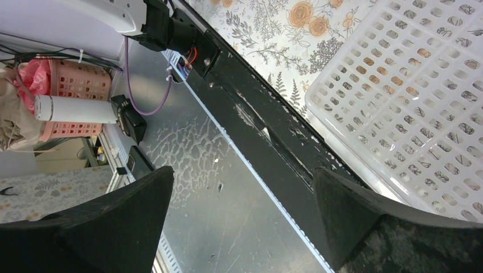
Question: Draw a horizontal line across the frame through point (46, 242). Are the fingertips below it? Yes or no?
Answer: No.

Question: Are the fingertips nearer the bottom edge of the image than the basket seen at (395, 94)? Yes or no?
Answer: Yes.

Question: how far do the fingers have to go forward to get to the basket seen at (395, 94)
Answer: Something like 8.9 cm.

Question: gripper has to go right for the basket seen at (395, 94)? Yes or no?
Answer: Yes

